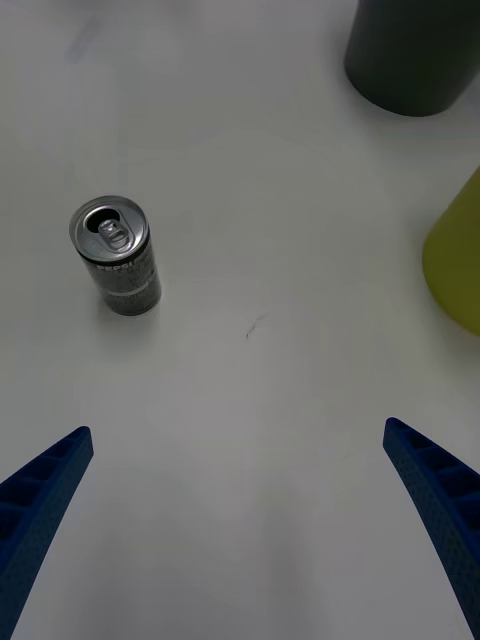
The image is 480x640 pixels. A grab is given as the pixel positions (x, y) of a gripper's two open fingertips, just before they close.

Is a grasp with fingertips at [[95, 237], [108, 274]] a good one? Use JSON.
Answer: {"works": false, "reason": "too_narrow"}

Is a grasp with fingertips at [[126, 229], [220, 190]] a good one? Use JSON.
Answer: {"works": false, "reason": "finger_hits_object"}

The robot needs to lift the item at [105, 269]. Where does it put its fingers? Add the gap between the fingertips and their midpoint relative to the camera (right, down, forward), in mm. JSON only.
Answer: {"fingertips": [[66, 264], [164, 237]], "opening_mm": 74, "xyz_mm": [-88, -54, 291]}

